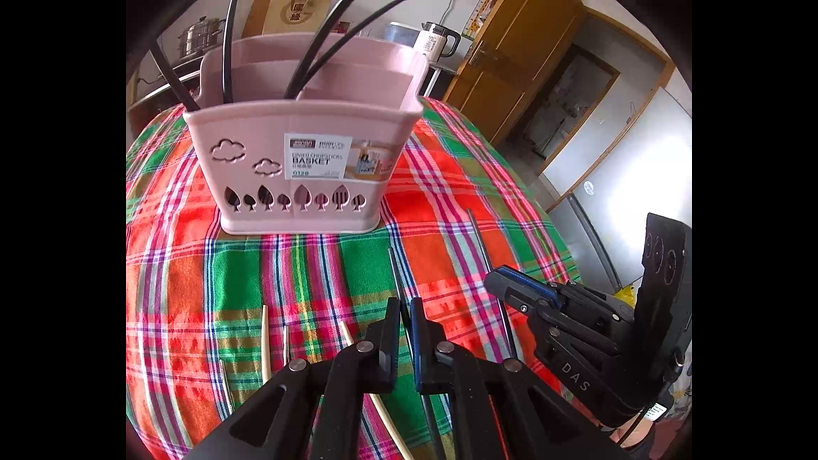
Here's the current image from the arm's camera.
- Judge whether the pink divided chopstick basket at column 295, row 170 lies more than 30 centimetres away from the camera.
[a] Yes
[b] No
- b
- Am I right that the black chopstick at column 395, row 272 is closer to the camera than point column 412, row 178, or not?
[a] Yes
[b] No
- a
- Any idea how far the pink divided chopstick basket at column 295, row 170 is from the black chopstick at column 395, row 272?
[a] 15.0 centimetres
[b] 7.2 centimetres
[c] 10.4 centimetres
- c
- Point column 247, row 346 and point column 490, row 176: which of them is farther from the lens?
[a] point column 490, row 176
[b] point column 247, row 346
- a
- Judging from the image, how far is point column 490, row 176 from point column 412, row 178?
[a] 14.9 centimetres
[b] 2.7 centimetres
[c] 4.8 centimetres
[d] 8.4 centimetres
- a
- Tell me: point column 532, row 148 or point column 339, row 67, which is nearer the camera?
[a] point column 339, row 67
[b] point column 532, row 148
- a
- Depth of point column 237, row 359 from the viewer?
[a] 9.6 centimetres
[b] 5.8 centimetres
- a
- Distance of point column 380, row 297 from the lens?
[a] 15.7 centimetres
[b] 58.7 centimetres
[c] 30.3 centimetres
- a
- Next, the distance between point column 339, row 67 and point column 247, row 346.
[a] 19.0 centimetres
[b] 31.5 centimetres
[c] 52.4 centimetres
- a
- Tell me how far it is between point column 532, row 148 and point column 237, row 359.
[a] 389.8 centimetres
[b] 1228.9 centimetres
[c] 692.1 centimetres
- a
